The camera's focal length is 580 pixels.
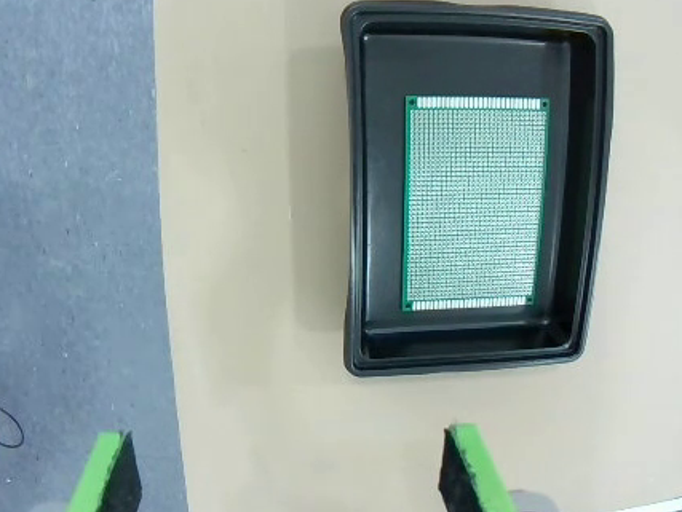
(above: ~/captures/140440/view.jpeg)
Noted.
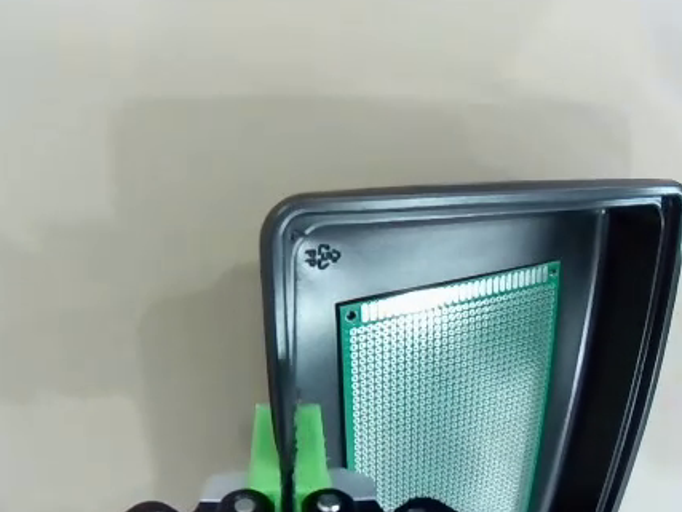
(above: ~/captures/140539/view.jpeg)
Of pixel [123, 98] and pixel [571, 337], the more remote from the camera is pixel [571, 337].
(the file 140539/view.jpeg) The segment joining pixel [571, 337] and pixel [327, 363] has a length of 8.6 centimeters.
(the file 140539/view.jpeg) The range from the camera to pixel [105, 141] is 14.4 centimeters.
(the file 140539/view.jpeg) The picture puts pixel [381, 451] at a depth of 16.7 centimeters.
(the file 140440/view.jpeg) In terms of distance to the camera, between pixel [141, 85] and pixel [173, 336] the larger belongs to pixel [141, 85].
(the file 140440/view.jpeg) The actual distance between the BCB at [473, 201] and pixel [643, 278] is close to 13.1 centimeters.
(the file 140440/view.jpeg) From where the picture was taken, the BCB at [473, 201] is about 30.6 centimeters away.
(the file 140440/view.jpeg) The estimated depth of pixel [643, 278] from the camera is 33.3 centimeters.
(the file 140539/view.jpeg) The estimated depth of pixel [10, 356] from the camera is 14.8 centimeters.
